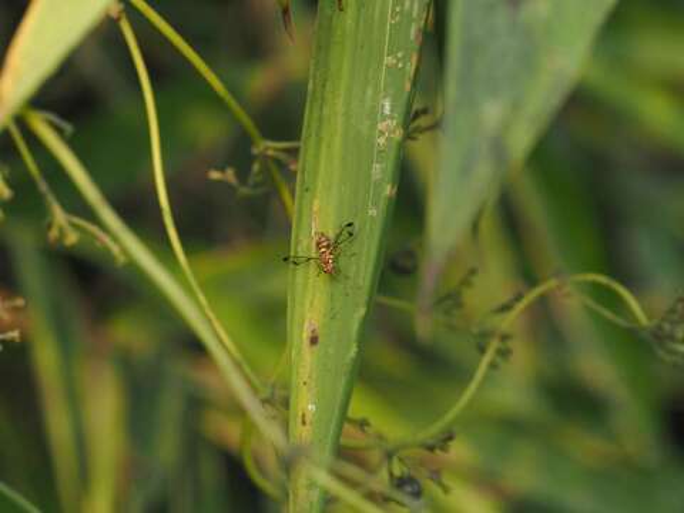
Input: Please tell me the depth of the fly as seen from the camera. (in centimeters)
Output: 25.1 centimeters, roughly.
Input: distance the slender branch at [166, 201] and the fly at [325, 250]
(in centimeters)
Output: About 3.3 centimeters apart.
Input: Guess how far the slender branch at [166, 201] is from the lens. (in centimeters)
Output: I'd say 27.3 centimeters.
